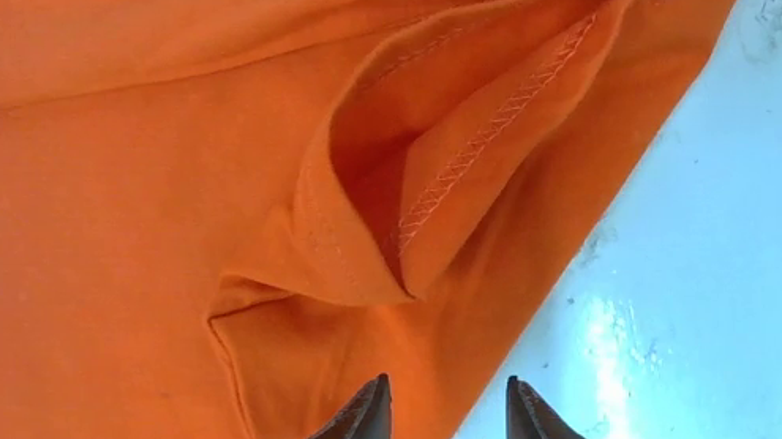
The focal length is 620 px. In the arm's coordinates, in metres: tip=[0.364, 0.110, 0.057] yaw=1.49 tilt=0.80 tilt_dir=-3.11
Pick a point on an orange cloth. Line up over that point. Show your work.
Orange cloth: pixel (270, 169)
Spot straight below the gripper: (461, 370)
Error right in the picture ≈ -0.058 m
Error up in the picture ≈ 0.062 m
Picture right, in the arm's axes = (cos(yaw), sin(yaw)) = (cos(1.49), sin(1.49)) = (0.081, 0.997)
Picture up, in the arm's axes = (-sin(yaw), cos(yaw)) = (-0.997, 0.081)
Move = error right * picture right + error up * picture up = -0.058 * (0.081, 0.997) + 0.062 * (-0.997, 0.081) = (-0.067, -0.053) m
Goal = tip + move = (0.364, 0.110) + (-0.067, -0.053) = (0.297, 0.057) m
Length of the move = sqrt((-0.067)^2 + (-0.053)^2) = 0.085 m
Already lined up (within 0.02 m)? 0.085 >= 0.02, so no
